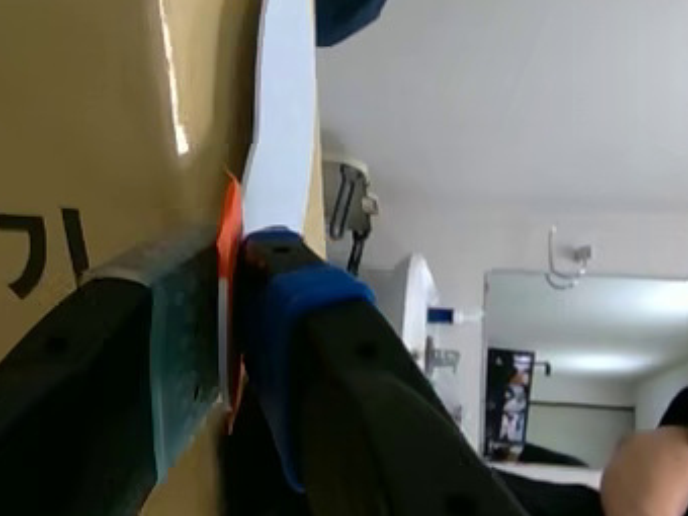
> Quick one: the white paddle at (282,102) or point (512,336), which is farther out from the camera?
Looks like point (512,336).
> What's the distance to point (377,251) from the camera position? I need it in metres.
I'd estimate 2.526 m.
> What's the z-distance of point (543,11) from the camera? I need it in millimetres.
I'd say 1486 mm.
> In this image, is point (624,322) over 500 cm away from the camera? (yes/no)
no
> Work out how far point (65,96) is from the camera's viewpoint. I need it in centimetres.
11.1 cm.
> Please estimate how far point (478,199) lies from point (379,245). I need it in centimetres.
I'd say 34.9 cm.
